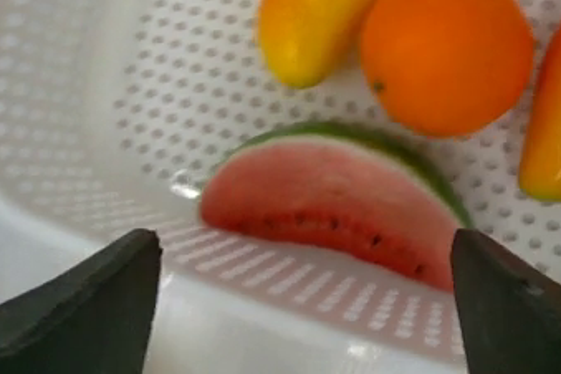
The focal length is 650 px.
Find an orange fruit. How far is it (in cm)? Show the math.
Position in the image: (447, 42)
Opposite edges: (376, 93), (517, 3)
Size in the image = sqrt((517 - 376)**2 + (93 - 3)**2) = 167 px
Actual size ~ 7.2 cm
Depth = focal length * actual size / size in the image = 650 * 7.2 / 167 = 28.0 cm
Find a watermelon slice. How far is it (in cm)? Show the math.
Position in the image: (318, 182)
Opposite edges: (227, 160), (465, 226)
Size in the image = sqrt((465 - 227)**2 + (226 - 160)**2) = 247 px
Actual size ~ 11.9 cm
Depth = focal length * actual size / size in the image = 650 * 11.9 / 247 = 31.3 cm
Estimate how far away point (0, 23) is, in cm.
33.0
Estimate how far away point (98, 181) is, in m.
0.367
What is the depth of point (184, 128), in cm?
37.1
